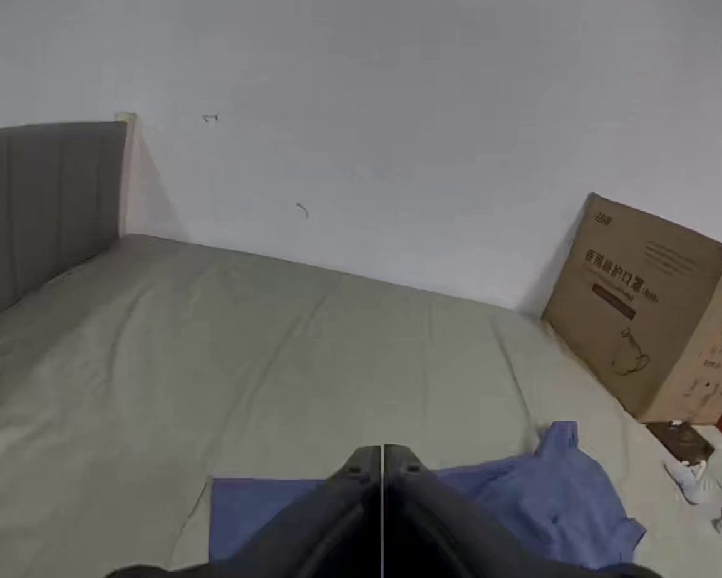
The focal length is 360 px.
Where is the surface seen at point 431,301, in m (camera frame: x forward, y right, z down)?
(1.060, 0.211, 0.036)

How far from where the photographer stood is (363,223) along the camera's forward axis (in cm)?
107.2

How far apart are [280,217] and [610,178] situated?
3.776 feet

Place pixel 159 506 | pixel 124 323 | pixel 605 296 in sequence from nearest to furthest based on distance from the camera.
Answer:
pixel 159 506, pixel 124 323, pixel 605 296

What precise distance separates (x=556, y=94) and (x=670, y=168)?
624mm

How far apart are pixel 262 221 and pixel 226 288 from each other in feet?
1.003

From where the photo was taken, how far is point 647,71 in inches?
33.66

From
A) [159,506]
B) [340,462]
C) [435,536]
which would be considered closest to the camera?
[435,536]

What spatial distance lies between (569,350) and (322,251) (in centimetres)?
84.5

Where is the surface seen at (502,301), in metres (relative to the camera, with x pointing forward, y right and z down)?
(1.208, 0.506, 0.044)

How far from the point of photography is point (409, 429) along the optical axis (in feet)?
1.732

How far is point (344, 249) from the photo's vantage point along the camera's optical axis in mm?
1101

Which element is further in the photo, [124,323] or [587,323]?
[587,323]

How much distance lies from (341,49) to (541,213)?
32.14 inches

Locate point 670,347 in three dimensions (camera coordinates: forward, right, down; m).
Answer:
(0.645, 0.758, 0.137)

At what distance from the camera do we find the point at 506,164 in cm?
101.8

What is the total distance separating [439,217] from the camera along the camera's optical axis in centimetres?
107.9

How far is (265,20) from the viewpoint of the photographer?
815mm

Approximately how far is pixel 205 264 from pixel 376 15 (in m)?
0.855

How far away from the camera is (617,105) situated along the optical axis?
0.923 m

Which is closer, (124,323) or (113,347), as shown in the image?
(113,347)

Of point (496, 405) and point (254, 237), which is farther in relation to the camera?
point (254, 237)

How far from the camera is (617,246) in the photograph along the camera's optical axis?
0.905m
